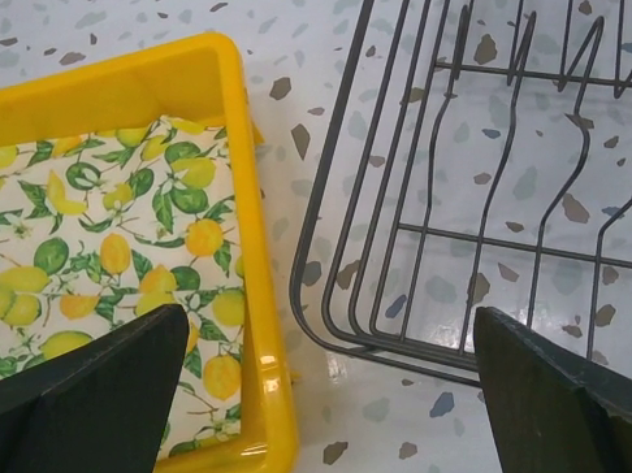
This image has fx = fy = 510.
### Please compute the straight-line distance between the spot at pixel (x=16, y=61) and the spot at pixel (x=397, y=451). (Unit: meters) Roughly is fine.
0.40 metres

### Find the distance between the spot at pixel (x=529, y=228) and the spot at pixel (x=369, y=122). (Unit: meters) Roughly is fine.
0.12 metres

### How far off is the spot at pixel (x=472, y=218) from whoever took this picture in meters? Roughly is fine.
0.29 metres

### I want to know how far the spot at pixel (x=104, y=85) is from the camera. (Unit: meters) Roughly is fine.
0.31 metres

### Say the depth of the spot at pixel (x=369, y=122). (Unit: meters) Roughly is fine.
0.33 metres

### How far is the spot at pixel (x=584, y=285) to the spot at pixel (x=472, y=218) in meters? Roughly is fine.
0.07 metres

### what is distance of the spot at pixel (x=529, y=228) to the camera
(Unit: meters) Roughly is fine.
0.28 metres

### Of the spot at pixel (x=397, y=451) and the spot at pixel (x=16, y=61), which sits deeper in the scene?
the spot at pixel (x=16, y=61)

